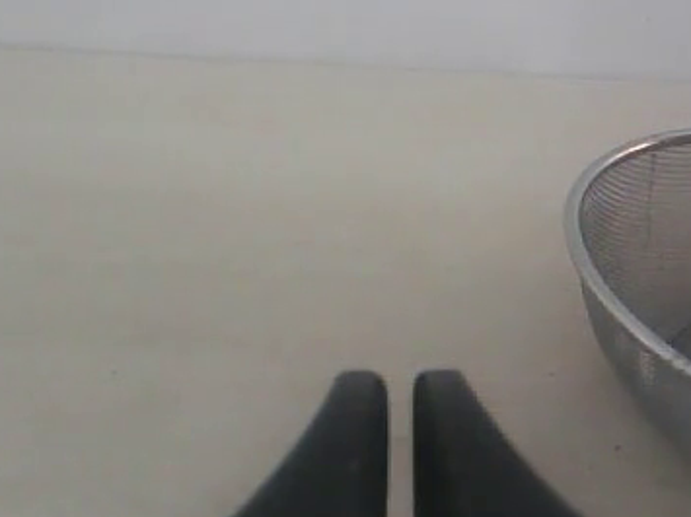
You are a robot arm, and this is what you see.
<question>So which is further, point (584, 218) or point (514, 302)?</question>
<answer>point (514, 302)</answer>
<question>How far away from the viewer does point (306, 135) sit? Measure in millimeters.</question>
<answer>576 millimeters</answer>
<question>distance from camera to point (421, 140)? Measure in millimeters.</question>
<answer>573 millimeters</answer>
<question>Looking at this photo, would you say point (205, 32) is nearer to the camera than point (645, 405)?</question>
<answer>no</answer>
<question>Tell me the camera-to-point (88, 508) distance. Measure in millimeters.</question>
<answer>325 millimeters</answer>
